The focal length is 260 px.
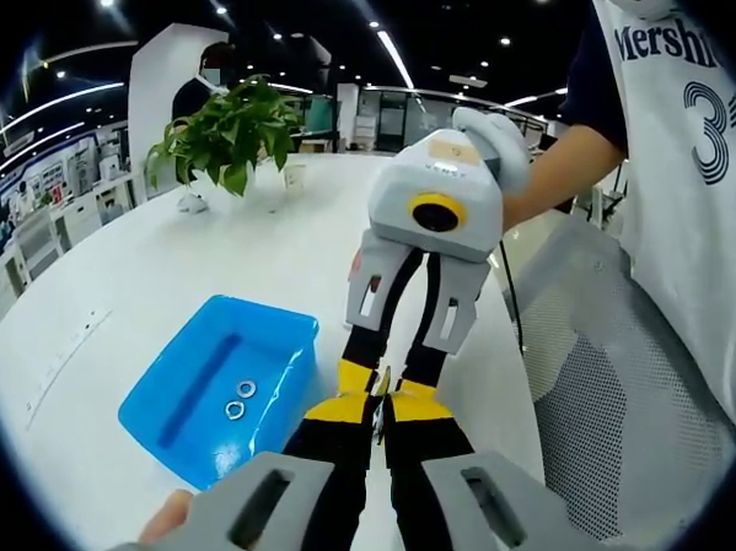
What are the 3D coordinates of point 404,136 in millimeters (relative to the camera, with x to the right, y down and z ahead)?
(889, -3444, 5753)

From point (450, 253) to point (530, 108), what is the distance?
7.130m

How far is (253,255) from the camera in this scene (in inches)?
16.23

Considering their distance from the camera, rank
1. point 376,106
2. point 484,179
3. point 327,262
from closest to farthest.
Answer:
point 484,179 → point 327,262 → point 376,106

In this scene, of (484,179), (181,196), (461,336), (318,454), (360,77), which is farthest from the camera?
(360,77)

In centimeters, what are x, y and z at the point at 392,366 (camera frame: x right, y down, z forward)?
(2.4, 9.0, 24.5)

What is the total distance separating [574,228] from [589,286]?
0.084 metres

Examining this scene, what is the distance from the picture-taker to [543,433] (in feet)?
0.679

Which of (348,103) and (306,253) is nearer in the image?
(306,253)

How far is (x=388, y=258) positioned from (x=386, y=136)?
6643 millimetres

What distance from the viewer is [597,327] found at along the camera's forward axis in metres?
0.208

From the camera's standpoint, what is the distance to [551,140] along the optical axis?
11.655 ft

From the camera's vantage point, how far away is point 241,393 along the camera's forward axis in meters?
0.199

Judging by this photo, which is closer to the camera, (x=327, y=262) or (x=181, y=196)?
(x=327, y=262)

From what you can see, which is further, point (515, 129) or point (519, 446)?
point (519, 446)

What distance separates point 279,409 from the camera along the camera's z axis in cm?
16.0

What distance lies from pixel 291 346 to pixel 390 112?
6.647m

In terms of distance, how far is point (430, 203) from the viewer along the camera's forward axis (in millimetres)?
115

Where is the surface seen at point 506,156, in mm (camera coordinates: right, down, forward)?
(72, -63, 112)

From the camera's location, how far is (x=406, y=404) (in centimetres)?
9.7

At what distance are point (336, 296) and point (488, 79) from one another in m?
6.174

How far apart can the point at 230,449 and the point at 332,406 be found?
0.143 meters

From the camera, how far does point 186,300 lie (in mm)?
302
